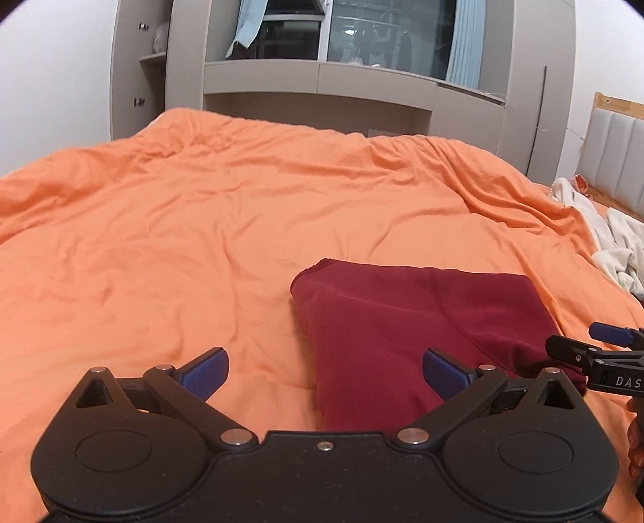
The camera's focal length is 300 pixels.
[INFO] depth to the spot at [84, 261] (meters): 0.4
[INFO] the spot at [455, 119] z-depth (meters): 1.5
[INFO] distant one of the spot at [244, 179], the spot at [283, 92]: spot at [283, 92]
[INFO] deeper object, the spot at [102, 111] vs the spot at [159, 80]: spot at [159, 80]
